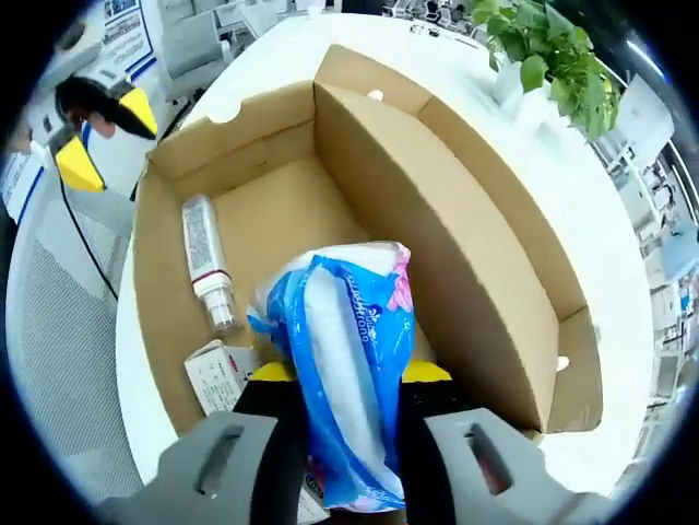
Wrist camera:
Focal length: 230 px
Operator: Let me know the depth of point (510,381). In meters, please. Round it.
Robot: About 0.08m.
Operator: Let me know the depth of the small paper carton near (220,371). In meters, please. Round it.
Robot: About 0.09m.
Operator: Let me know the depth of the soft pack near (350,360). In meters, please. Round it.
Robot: About 0.07m.
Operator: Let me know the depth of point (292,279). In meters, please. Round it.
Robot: About 0.08m.
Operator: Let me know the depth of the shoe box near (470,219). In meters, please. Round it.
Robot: About 0.12m.
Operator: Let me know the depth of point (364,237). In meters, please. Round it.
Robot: About 0.19m.
